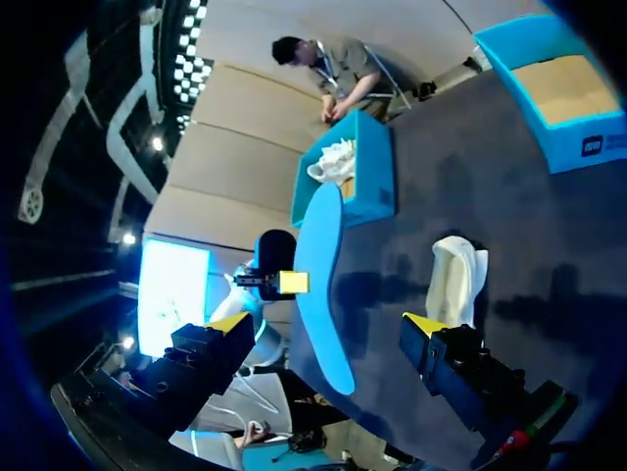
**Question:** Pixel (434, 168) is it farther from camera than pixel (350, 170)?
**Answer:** Nope

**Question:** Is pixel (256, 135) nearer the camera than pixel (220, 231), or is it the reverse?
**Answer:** Pixel (220, 231)

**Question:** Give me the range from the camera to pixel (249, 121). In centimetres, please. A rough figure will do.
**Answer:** 206 cm

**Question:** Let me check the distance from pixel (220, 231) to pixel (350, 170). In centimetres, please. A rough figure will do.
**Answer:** 162 cm

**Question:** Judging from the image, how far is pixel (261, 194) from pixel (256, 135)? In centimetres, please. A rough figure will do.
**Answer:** 74 cm

